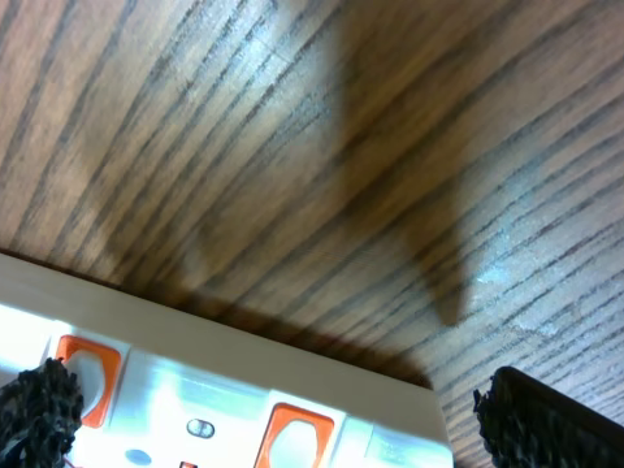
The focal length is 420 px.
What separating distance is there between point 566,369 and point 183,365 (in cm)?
10.0

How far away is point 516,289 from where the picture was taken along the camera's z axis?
10.6 cm

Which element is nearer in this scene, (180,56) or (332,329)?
(180,56)

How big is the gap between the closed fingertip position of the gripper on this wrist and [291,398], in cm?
0.8

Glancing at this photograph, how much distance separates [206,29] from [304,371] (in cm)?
8.3

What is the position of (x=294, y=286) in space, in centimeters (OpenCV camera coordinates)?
(-0.5, 1.4, 11.0)

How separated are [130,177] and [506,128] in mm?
84

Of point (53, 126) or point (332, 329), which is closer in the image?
point (53, 126)

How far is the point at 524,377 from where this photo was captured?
8.7 centimetres

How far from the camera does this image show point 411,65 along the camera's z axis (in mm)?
85

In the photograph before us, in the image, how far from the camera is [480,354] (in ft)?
0.382

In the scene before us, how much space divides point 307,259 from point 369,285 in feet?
0.057

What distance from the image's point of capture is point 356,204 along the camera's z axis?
3.87 inches

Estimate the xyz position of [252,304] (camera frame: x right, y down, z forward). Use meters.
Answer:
(-0.016, 0.019, 0.113)

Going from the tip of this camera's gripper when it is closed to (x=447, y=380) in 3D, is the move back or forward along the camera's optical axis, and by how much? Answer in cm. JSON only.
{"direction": "forward", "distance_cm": 2.6}

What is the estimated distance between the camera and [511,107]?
87 mm

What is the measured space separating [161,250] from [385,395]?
0.070 m

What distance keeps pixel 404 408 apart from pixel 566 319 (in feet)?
0.153

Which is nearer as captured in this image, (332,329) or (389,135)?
(389,135)

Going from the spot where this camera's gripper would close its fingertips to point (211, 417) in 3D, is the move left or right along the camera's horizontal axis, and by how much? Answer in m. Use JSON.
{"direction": "left", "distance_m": 0.018}

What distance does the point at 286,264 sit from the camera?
107 millimetres

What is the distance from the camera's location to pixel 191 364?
0.099 metres

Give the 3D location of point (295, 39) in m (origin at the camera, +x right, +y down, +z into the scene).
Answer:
(-0.003, -0.039, 0.083)

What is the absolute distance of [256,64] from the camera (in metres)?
0.086

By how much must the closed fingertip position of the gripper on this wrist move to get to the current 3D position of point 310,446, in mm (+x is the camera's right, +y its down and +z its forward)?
(6, 18, 9)
